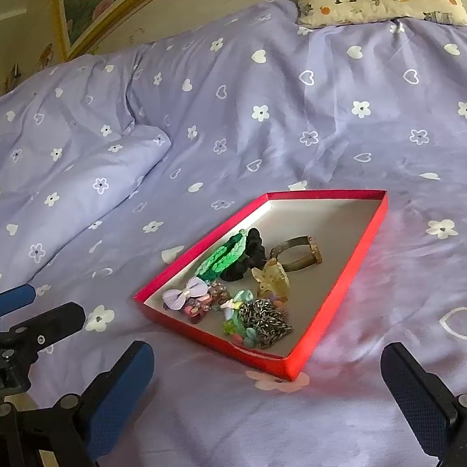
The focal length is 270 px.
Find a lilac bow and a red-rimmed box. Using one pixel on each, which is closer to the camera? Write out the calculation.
Lilac bow: pixel (174, 299), depth ≈ 25.9 cm
Red-rimmed box: pixel (344, 221), depth ≈ 34.8 cm
Comparison: 25.9 < 34.8
Closer: lilac bow
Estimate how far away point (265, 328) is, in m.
0.217
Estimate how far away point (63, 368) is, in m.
0.233
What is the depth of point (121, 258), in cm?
41.9
